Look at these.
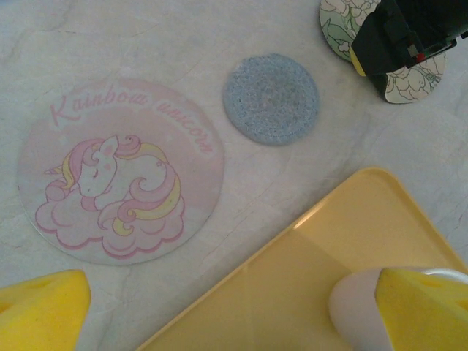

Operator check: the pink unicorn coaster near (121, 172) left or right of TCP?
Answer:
left
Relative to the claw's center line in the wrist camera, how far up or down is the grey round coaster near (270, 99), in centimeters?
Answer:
1.2 centimetres up
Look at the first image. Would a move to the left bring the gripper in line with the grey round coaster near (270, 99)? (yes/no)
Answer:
no
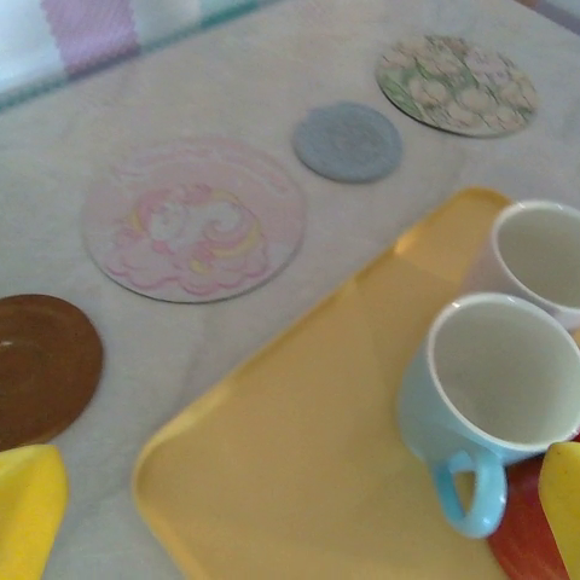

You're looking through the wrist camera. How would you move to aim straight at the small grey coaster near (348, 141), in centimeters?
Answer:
4.8 centimetres right / 0.2 centimetres up
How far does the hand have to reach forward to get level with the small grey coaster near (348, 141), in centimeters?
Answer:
40.4 centimetres
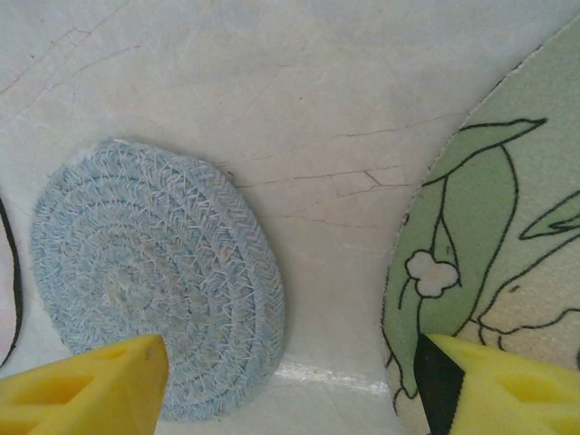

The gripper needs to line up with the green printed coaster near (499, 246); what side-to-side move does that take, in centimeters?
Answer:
4.6 centimetres right
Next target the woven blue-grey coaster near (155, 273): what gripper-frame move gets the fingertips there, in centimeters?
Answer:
4.5 centimetres left / 0.4 centimetres up / 3.0 centimetres forward
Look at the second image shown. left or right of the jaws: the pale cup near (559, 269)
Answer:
right
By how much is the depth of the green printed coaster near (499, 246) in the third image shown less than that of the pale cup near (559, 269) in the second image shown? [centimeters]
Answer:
22.8 centimetres
